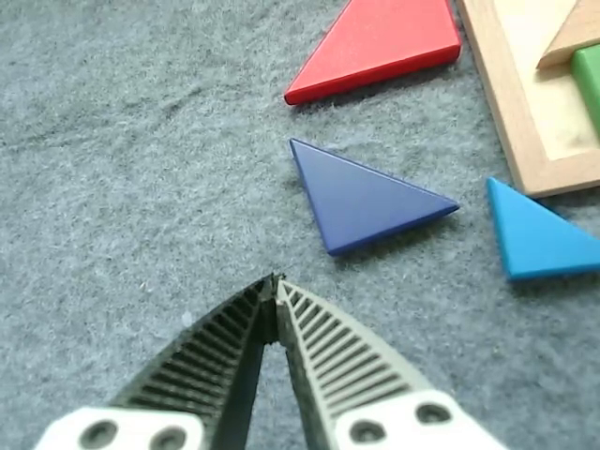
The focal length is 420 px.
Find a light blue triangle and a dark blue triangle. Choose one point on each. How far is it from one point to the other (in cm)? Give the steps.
Light blue triangle: at (535, 233), depth ≈ 13.1 cm
Dark blue triangle: at (367, 202), depth ≈ 14.6 cm
Offset in the image plane ≈ 5.0 cm
Depth offset = 14.6 - 13.1 = 1.5 cm
Straight-line distance = √(offset in the image plane² + depth offset²) = √(5.0² + 1.5²) = 5.2 cm
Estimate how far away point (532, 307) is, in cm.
13.3
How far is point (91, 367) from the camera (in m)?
0.169
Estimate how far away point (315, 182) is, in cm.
15.2
